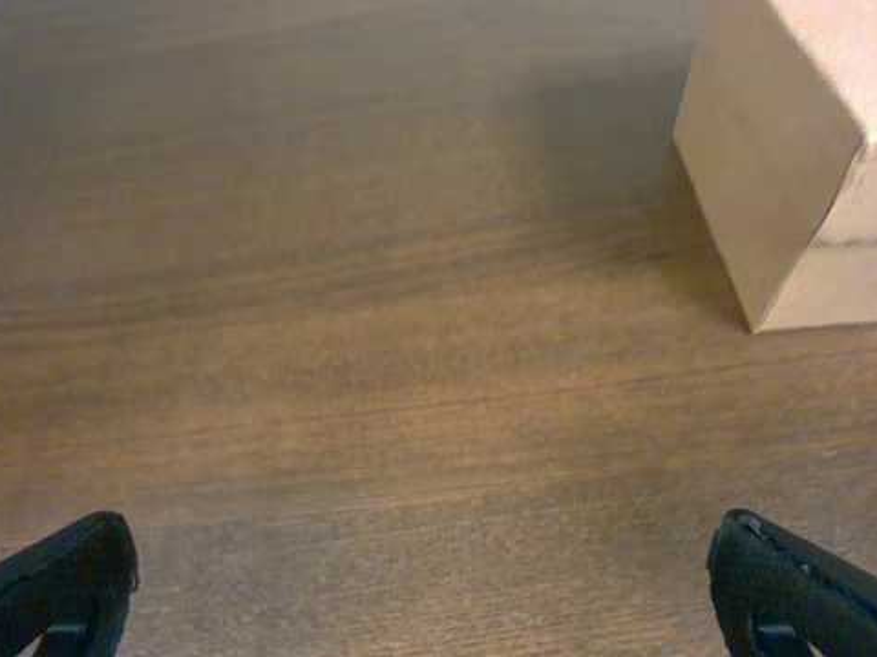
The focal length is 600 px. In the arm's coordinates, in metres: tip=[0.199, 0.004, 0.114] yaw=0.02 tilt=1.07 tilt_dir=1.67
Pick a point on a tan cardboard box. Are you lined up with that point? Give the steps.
Tan cardboard box: at (843, 130)
Where the gripper would land if it went straight down: (473, 645)
Gap right in the picture ≈ 0.120 m
Gap up in the picture ≈ 0.124 m
Picture right, in the arm's axes = (cos(yaw), sin(yaw)) = (cos(0.02), sin(0.02)) = (1.000, 0.020)
Picture up, in the arm's axes = (-sin(yaw), cos(yaw)) = (-0.020, 1.000)
Move = gap right × picture right + gap up × picture up = 0.120 × (1.000, 0.020) + 0.124 × (-0.020, 1.000) = (0.118, 0.126) m
New position = tip + move = (0.199, 0.004) + (0.118, 0.126) = (0.317, 0.130) m
Length of the move = √(0.118² + 0.126²) = 0.173 m
Lined up (within 0.02 m)? 0.173 ≥ 0.02, so no
